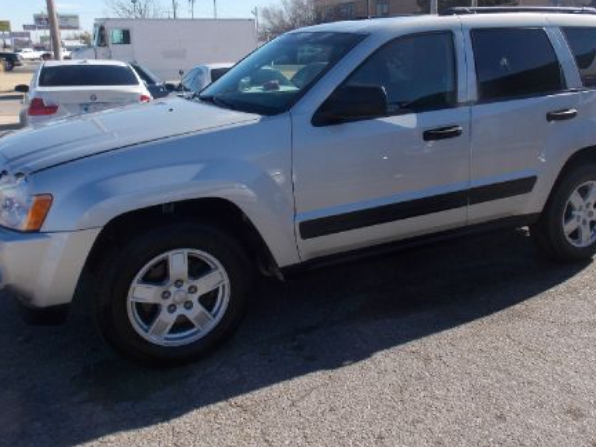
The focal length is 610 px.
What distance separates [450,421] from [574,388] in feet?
2.38

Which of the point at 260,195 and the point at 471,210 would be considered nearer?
the point at 260,195

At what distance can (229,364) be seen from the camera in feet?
11.2

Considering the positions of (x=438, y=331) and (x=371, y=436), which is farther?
(x=438, y=331)

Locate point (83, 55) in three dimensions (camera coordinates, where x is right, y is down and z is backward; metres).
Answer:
(-8.91, -7.01, -25.64)

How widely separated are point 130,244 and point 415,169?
172cm

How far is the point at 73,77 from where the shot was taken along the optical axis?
9.73 m

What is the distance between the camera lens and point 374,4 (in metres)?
65.3

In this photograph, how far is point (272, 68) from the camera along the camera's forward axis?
4.15m

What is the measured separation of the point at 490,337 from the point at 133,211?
214 cm

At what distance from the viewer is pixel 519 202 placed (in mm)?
4182

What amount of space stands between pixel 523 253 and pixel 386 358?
82.3 inches

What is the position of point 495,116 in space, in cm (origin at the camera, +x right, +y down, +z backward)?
(132, -71, -390)

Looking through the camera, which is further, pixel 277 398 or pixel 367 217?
pixel 367 217

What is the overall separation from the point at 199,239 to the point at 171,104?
1299 mm

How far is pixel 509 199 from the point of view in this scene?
4.12 metres

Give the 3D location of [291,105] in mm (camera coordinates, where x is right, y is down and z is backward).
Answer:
(-35, -677, -3452)

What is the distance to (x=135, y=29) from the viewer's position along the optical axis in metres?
23.0

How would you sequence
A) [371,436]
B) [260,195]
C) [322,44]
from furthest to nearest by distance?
[322,44], [260,195], [371,436]

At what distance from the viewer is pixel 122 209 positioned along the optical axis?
307 cm

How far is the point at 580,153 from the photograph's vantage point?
14.4 ft

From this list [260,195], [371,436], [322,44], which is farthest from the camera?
[322,44]

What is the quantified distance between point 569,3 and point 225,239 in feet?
205
